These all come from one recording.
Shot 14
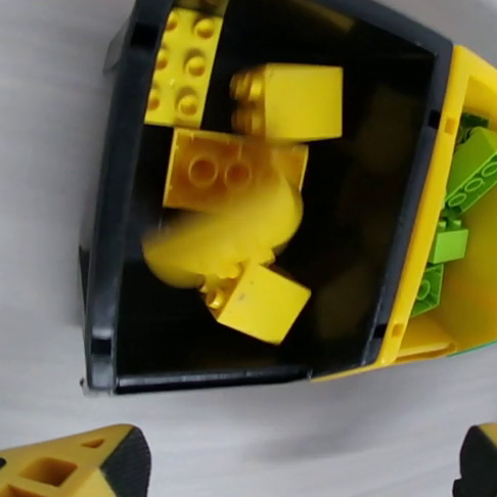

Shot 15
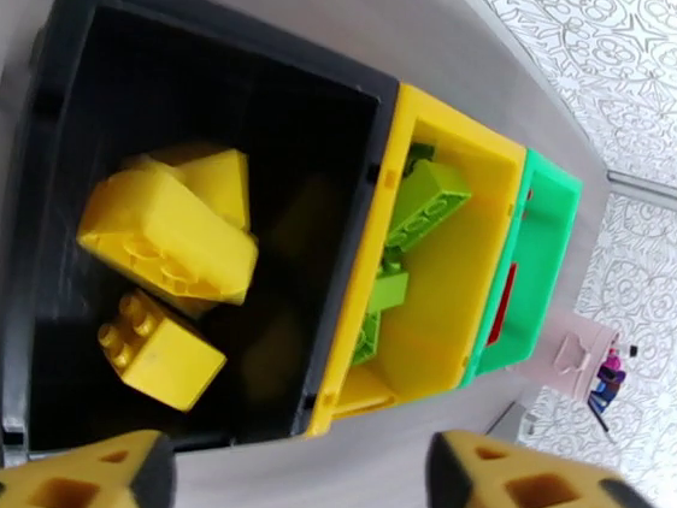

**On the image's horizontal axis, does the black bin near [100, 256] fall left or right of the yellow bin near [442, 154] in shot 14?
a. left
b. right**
a

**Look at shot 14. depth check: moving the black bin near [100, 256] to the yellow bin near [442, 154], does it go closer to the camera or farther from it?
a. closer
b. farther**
b

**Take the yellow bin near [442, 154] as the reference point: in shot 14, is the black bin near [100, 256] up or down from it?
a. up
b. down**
b

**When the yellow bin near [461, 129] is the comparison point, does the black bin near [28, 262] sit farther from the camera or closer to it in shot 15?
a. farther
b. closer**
b

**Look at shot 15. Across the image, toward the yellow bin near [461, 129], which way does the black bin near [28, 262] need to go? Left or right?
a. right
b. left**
a

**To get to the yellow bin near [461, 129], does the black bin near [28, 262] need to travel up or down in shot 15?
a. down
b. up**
b

